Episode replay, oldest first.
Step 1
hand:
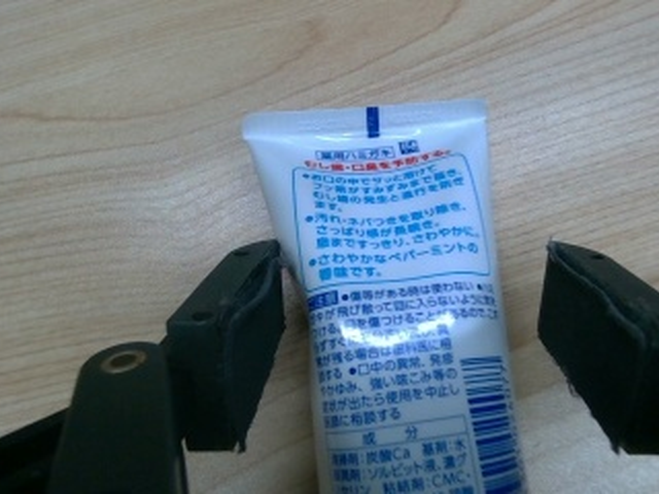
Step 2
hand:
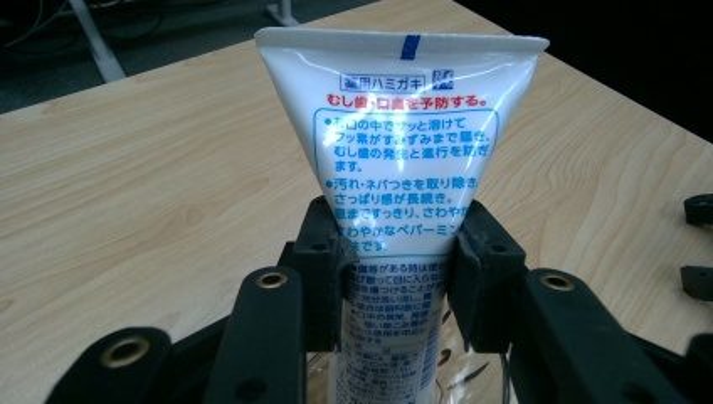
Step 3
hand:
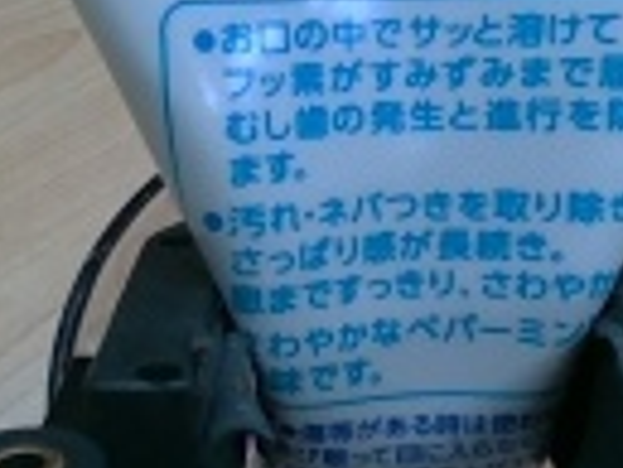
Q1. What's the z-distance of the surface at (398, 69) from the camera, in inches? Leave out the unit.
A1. 3

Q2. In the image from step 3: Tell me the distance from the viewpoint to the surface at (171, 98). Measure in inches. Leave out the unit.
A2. 3

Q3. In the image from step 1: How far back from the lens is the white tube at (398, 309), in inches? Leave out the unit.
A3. 3

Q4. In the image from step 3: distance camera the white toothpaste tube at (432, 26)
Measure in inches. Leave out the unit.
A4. 3

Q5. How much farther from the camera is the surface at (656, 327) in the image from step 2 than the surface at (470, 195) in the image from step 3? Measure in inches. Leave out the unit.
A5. 6

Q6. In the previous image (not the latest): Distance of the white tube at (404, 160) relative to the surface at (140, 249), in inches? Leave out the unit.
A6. 8

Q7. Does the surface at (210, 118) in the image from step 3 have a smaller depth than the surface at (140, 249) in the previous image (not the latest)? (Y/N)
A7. Y

